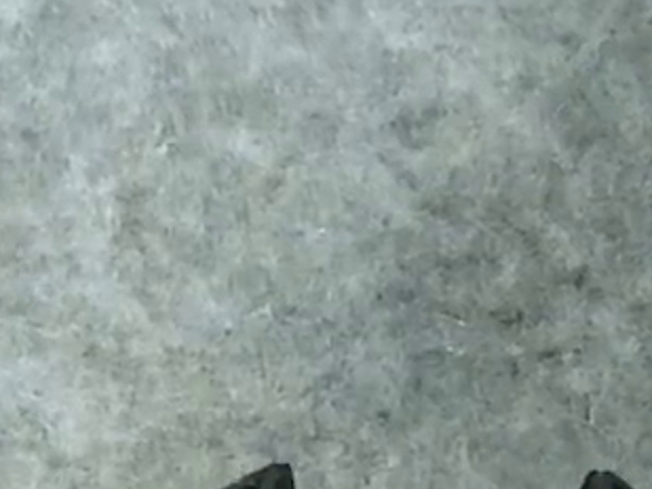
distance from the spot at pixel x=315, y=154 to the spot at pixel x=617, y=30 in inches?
2.2 inches.
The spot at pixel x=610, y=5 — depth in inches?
6.7 inches.
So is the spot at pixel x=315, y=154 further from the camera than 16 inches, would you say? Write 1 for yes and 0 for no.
0
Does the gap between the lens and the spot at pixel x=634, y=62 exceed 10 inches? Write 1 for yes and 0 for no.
0
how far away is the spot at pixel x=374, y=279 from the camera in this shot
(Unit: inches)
6.6 inches.
